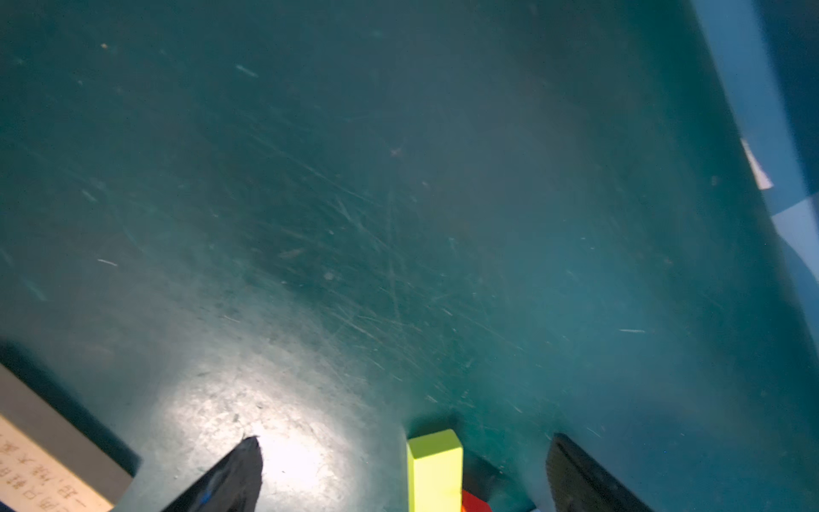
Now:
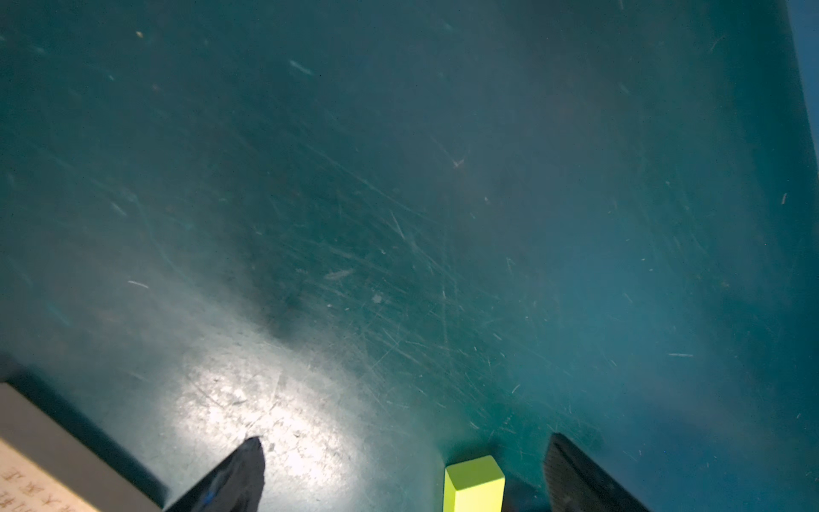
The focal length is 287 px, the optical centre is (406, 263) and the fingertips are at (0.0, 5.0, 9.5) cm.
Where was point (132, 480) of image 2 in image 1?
[104, 449]
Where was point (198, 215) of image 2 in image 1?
[159, 200]
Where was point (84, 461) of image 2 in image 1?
[58, 428]
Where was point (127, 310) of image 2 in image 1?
[98, 287]
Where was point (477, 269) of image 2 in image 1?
[422, 248]
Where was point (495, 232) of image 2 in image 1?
[436, 214]
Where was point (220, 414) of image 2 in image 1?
[186, 385]
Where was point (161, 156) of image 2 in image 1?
[125, 148]
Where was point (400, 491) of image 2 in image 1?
[365, 464]
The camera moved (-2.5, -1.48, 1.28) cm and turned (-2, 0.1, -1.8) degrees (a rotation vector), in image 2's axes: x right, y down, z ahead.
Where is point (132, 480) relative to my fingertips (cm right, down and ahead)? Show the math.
In image 1: (104, 449)
Lens distortion: small
Corrected for the turn = (104, 449) rotated by (2, -0.1, 1.8) degrees = (104, 426)
Disparity in y = 426 − 480 = -54 px
Pixels from centre = 426 − 263 = 163 px
Depth = (focal length × move down − pixels from centre × move ahead) ÷ disparity = (287 × (-1.48) − 163 × 1.28) ÷ (-54) = (-424.76 − 208.64) ÷ (-54) = -633.4 ÷ (-54) = 11.7 cm
Right of the camera ≈ -11.3 cm
Down from the camera ≈ 8.3 cm
Offset = (right, down, depth) − fingertips = (-11.3, 8.3, 11.7) − (0.0, 5.0, 9.5) = (-11.3, 3.3, 2.2) cm
Between the fingers? no
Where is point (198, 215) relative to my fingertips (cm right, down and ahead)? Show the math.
In image 1: (159, 200)
Lens distortion: small
Corrected for the turn = (159, 200) rotated by (2, -0.1, 1.8) degrees = (158, 181)
Disparity in x = 158 − 198 = -40 px
Pixels from centre = 158 − 406 = -248 px
Depth = (focal length × move right − pixels from centre × move ahead) ÷ disparity = (287 × (-2.5) − (-248) × 1.28) ÷ (-40) = (-717.5 − (-317.44)) ÷ (-40) = -400.06 ÷ (-40) = 10.0 cm
Right of the camera = (x − centre x) × depth ÷ focal length = (198 − 406) × 10.0 ÷ 287 = -7.2 cm
Down from the camera = (y − centre y) × depth ÷ focal length = (215 − 263) × 10.0 ÷ 287 = -1.7 cm
Offset = (right, down, depth) − fingertips = (-7.2, -1.7, 10.0) − (0.0, 5.0, 9.5) = (-7.2, -6.7, 0.5) cm
Between the fingers? no
